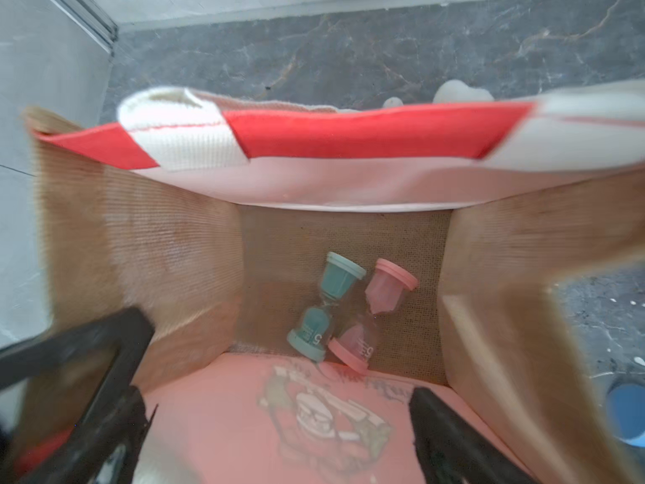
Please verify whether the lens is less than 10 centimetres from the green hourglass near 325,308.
No
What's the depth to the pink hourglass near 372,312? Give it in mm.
Roughly 316 millimetres from the viewpoint.
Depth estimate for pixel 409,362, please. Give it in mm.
Maybe 312 millimetres.
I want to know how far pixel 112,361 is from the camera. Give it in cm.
Roughly 11.9 centimetres from the viewpoint.
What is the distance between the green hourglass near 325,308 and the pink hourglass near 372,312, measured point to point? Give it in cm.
I'd say 5.2 centimetres.
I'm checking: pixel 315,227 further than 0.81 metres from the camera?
No
